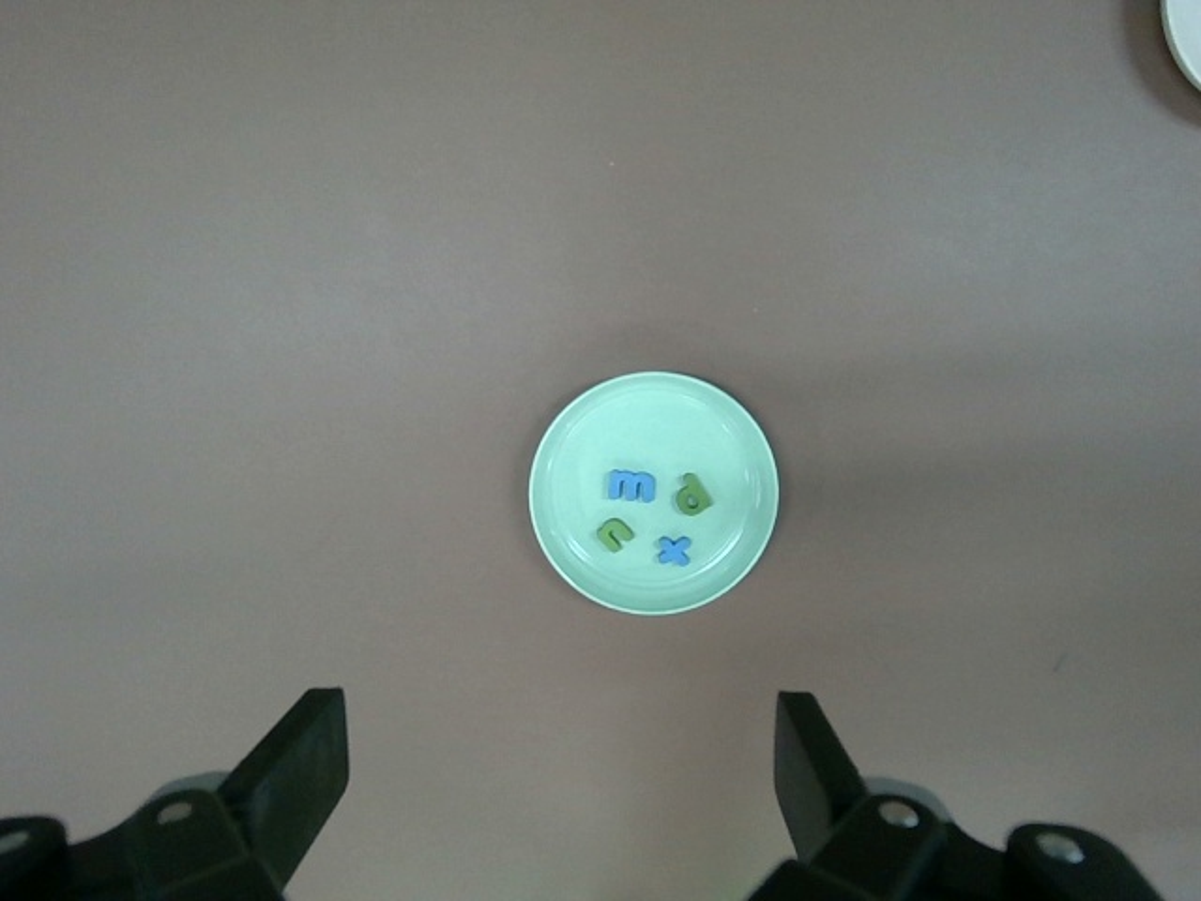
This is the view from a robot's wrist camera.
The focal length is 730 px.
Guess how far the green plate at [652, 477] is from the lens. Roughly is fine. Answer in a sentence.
Looking through the camera, the green plate at [652, 477] is about 60cm away.
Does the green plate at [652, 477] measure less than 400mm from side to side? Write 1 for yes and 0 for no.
1
